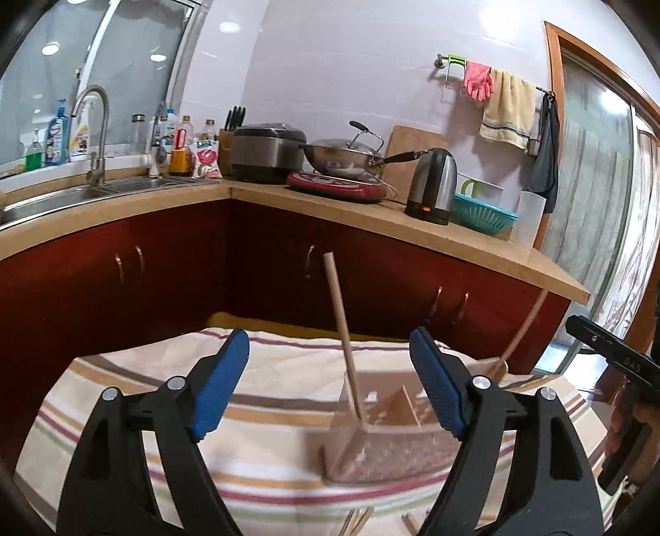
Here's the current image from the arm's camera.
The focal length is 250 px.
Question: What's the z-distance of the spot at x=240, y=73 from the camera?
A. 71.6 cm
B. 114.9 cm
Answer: B

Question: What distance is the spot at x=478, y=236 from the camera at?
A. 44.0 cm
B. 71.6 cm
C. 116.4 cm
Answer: B

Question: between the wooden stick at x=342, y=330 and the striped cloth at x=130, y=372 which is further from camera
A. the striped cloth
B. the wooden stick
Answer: A

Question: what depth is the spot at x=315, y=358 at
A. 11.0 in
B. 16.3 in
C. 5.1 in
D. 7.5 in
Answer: B

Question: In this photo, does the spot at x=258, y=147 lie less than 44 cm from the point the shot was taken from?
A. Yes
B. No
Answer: B

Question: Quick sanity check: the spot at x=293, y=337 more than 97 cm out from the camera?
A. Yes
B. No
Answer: B

